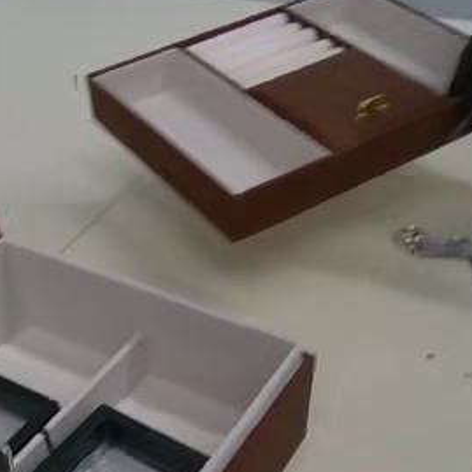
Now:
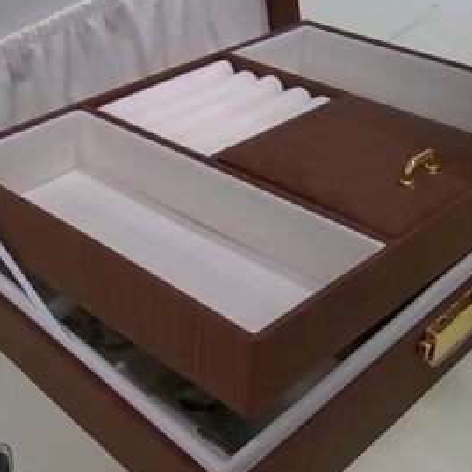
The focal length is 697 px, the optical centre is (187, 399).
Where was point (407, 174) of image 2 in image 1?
moved
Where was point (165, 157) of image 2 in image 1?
moved
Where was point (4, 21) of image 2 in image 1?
out of view
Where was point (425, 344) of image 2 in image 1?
out of view
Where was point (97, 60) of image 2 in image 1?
out of view
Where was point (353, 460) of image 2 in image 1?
out of view
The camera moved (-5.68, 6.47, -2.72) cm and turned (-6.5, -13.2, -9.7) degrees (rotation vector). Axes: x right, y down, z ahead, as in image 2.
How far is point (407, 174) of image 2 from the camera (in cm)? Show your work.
In image 1: it moved, so can't triangulate
Estimated depth ~ 23.9 cm
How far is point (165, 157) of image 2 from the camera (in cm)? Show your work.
In image 1: it moved, so can't triangulate
Estimated depth ~ 25.3 cm
